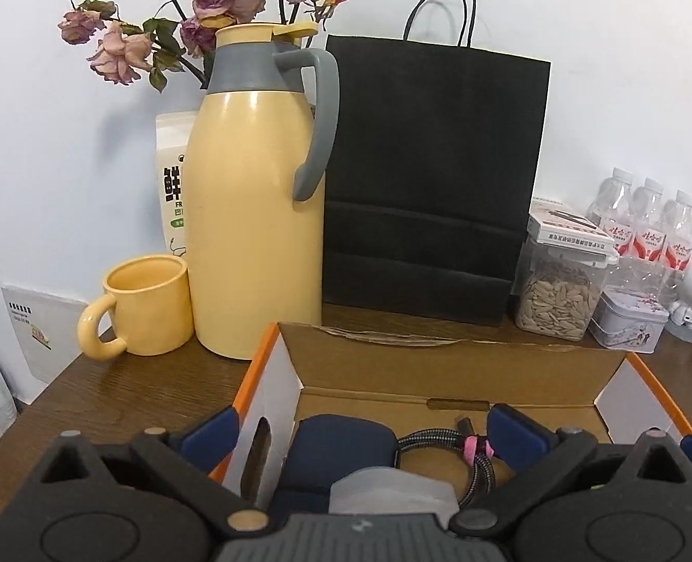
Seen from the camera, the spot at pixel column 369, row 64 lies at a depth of 15.4 inches.
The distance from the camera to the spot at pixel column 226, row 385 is 13.2 inches.
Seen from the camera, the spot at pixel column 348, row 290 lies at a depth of 19.2 inches.
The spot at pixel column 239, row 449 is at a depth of 7.8 inches.
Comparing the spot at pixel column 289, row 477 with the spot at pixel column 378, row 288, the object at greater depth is the spot at pixel column 378, row 288.
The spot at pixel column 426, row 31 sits 17.4 inches from the camera.
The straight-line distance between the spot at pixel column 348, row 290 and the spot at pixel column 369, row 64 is 10.8 inches.
